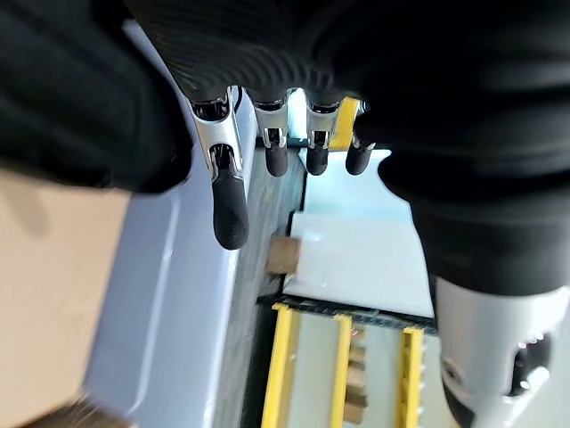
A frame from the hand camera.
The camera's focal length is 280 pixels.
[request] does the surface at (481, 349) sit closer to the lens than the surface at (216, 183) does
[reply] yep
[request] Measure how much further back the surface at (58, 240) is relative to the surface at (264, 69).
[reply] Just about 132 mm.
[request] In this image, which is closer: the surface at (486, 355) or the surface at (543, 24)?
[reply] It looks like the surface at (543, 24) is nearer.
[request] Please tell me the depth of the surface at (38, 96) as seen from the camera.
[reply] Roughly 173 mm from the viewpoint.
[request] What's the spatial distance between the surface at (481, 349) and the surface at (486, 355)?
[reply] Close to 2 mm.
